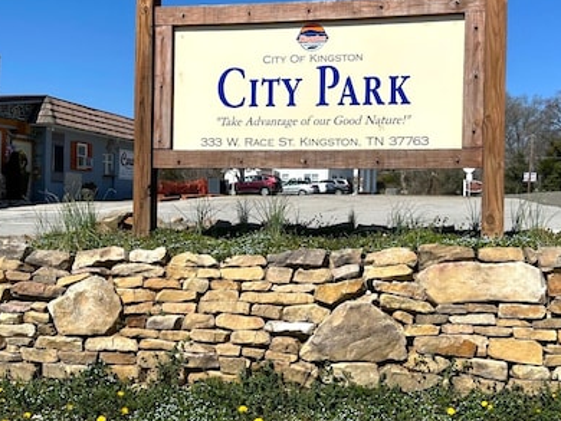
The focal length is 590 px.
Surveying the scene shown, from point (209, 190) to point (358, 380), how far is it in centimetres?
2917

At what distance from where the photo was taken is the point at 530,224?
16.5 feet

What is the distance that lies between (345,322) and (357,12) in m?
2.45

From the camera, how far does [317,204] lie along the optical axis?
22.4 meters

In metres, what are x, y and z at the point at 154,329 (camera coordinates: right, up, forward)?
(-0.88, -0.84, 4.20)

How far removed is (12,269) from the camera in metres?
4.44

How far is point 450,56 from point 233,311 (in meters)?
2.57

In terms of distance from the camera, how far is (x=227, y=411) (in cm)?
375

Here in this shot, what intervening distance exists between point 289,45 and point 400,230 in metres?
1.76

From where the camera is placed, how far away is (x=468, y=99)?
14.8 feet

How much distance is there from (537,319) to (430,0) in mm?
2530

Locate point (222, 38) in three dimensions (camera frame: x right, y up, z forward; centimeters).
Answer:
(-49, 146, 495)

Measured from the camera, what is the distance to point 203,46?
499 cm

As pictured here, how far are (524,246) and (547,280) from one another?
32 cm

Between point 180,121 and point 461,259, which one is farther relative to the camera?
point 180,121

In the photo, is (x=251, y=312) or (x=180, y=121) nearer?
(x=251, y=312)

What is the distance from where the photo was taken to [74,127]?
23.4 metres

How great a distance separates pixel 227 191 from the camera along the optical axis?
36869 mm

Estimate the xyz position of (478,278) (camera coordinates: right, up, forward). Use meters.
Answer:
(1.31, -0.44, 3.85)

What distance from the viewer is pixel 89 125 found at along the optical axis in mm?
24836
